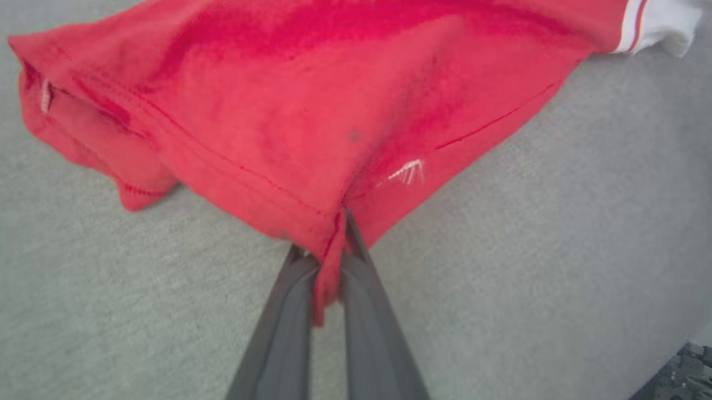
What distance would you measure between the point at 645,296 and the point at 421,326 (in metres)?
0.146

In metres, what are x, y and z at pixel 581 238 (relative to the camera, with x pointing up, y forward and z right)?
(-0.023, 0.184, 0.138)

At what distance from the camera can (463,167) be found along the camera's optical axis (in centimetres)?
18.3

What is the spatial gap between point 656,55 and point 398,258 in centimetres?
28.1

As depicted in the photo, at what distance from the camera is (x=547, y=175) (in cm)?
19.0

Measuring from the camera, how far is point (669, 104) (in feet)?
0.732

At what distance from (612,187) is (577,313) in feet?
0.287

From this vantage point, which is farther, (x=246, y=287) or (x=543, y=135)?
(x=543, y=135)

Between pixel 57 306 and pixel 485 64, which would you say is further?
pixel 485 64

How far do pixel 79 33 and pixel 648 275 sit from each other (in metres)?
0.372

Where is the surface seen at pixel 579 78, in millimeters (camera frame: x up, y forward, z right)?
(89, 215, 162)

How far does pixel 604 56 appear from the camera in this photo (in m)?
0.226

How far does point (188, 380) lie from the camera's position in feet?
0.451

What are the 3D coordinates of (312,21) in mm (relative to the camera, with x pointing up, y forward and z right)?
(102, 165, -25)

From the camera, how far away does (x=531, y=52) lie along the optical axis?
0.197 m

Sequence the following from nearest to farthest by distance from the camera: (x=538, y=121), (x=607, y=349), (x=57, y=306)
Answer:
(x=57, y=306) < (x=607, y=349) < (x=538, y=121)

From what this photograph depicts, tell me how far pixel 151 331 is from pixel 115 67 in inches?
5.45

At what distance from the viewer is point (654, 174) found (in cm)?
20.4

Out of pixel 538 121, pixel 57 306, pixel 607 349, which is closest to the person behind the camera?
pixel 57 306

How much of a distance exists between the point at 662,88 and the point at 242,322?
342 millimetres

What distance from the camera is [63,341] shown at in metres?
0.134

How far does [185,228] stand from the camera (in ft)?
0.509

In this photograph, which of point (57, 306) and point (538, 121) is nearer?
point (57, 306)
